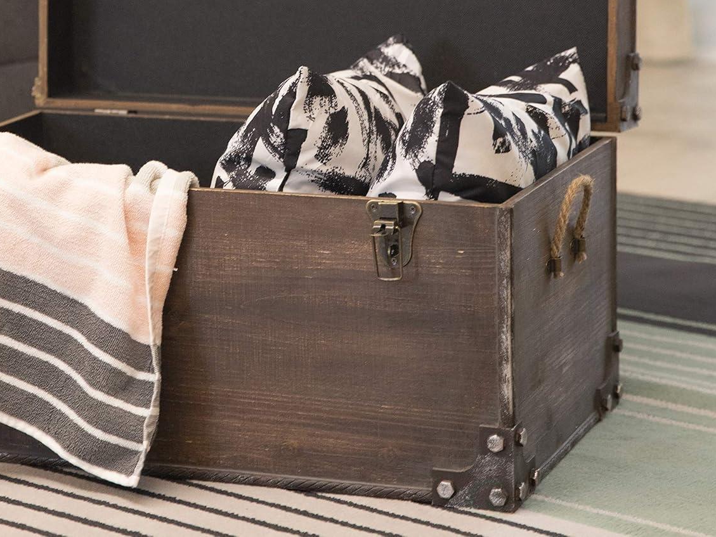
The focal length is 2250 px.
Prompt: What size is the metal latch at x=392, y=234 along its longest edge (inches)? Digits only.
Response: 2.4

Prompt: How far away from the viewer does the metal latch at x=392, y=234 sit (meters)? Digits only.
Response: 1.730

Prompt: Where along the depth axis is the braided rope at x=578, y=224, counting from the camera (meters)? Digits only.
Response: 1.863

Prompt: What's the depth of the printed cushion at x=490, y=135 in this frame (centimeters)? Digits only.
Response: 175.9

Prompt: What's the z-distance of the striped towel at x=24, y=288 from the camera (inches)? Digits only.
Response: 71.3

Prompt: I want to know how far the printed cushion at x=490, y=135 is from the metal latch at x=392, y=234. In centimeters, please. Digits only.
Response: 11.3

